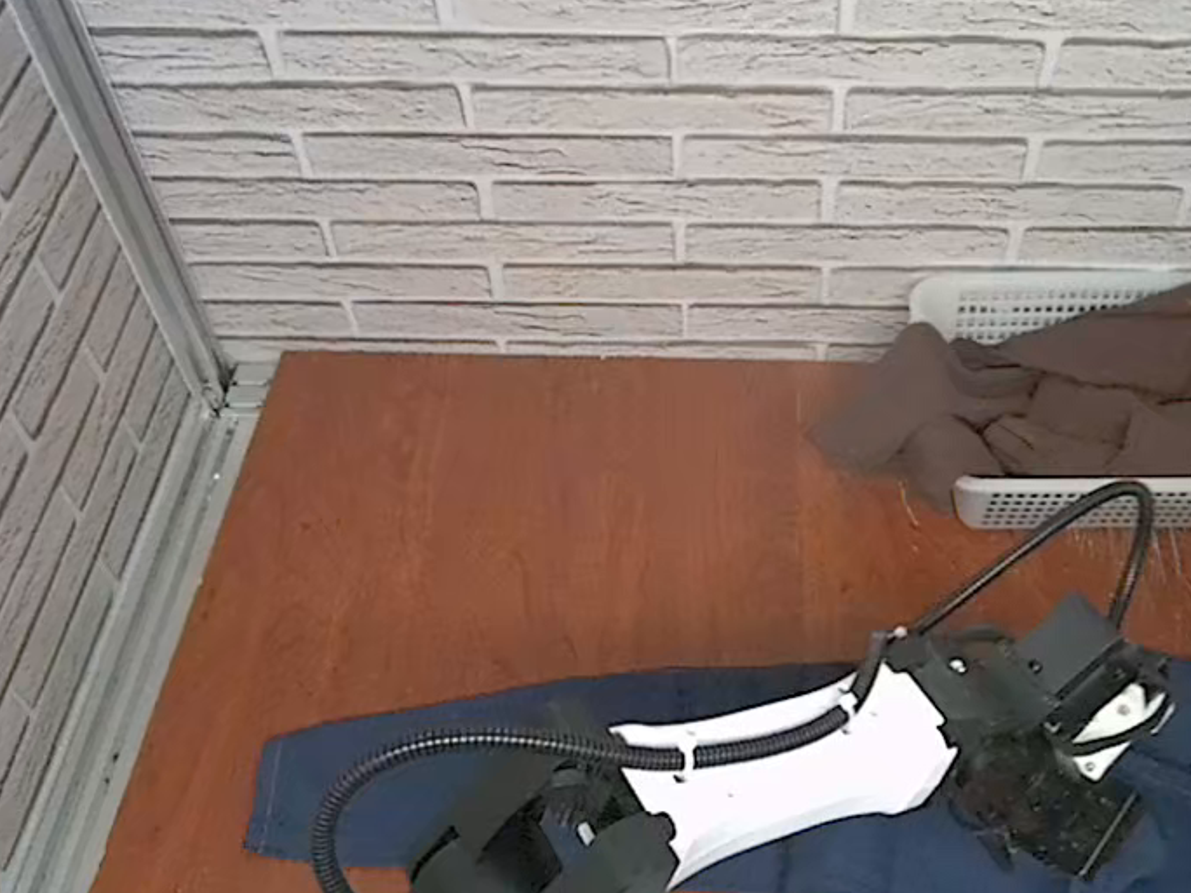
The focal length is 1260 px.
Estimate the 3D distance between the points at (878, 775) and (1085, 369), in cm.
67.1
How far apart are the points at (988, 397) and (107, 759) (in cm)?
80.7
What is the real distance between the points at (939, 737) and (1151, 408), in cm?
62.4
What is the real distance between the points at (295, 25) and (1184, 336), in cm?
81.6
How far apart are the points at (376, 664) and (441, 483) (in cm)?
20.3
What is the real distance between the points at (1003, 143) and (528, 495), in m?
0.53
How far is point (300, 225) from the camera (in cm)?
115.0
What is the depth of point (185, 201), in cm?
112.8
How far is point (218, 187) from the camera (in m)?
1.12
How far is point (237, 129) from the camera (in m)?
1.07
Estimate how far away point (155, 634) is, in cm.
106.8
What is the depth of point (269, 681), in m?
1.02
